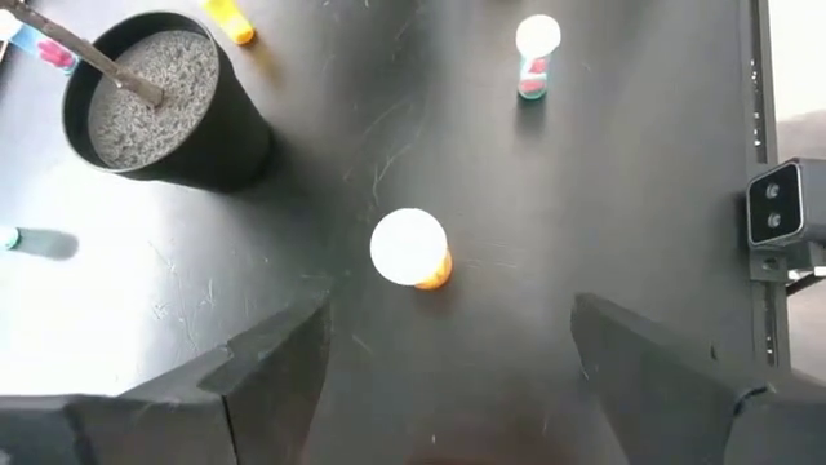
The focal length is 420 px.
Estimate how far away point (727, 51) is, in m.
0.317
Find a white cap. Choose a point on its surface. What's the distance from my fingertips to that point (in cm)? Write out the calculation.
Where the fingertips would meet: pixel (455, 309), depth ≈ 11.0 cm
White cap: pixel (412, 248), depth ≈ 25.3 cm
Ahead = object depth - fingertip depth = 25.3 - 11.0 = 14.3 cm
Right of the fingertips ≈ -1.3 cm
Down from the fingertips ≈ -1.2 cm
Distance = √(ahead² + right² + down²) = √(14.3² + (-1.3)² + (-1.2)²) = 14.4 cm
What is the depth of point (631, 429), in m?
0.082
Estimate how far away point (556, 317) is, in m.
0.291
